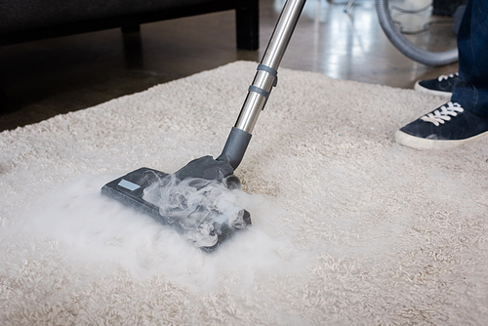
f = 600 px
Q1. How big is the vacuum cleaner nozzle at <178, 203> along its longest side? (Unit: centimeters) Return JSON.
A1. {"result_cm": 23.5}

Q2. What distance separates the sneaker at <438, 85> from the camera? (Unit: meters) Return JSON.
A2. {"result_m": 1.583}

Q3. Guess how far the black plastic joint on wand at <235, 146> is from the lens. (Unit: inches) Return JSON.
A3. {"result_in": 40.0}

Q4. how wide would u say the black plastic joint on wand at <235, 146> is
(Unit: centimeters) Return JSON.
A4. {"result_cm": 3.6}

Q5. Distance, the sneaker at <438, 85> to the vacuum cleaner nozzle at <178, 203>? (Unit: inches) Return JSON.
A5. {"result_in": 36.8}

